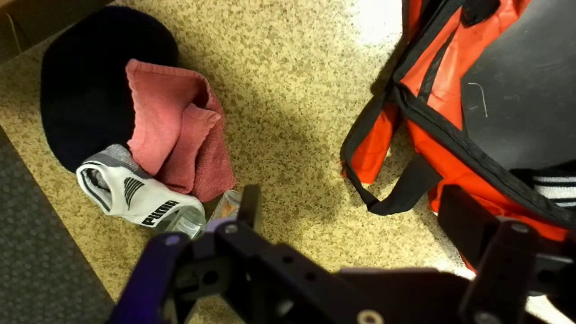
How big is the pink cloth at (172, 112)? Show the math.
Physical size ≈ 15.6 cm
Edge pixels: (164, 66), (187, 193)
Apparent size = sqrt((187 - 164)^2 + (193 - 66)^2) = 129 px
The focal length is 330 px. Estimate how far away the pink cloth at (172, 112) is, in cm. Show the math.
Distance = focal length * physical size / apparent size = 330 * 15.6 / 129 = 39.9 cm
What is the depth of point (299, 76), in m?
0.404
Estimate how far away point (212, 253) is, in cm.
11.1
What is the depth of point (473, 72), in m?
0.378
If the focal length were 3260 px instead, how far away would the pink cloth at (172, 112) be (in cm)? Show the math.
Distance = focal length * physical size / apparent size = 3260 * 15.6 / 129 = 394.2 cm
